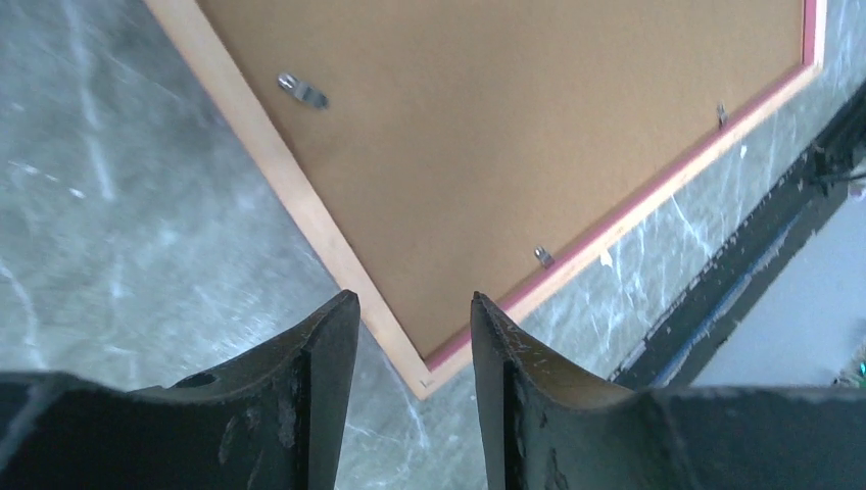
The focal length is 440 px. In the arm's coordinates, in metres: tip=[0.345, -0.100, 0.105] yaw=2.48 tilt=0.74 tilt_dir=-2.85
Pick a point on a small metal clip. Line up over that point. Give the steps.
Small metal clip: pixel (301, 91)
Going straight down, the gripper lands at: (343, 239)
Error right in the picture ≈ -0.015 m
Error up in the picture ≈ 0.070 m
Picture right, in the arm's axes = (cos(yaw), sin(yaw)) = (cos(2.48), sin(2.48)) = (-0.789, 0.614)
Picture up, in the arm's axes = (-sin(yaw), cos(yaw)) = (-0.614, -0.789)
Move = error right · picture right + error up · picture up = -0.015 · (-0.789, 0.614) + 0.070 · (-0.614, -0.789) = (-0.031, -0.064) m
Goal = tip + move = (0.345, -0.100) + (-0.031, -0.064) = (0.314, -0.164) m
Length of the move = √((-0.031)² + (-0.064)²) = 0.071 m
Lined up already (within 0.02 m)? 0.071 ≥ 0.02, so no
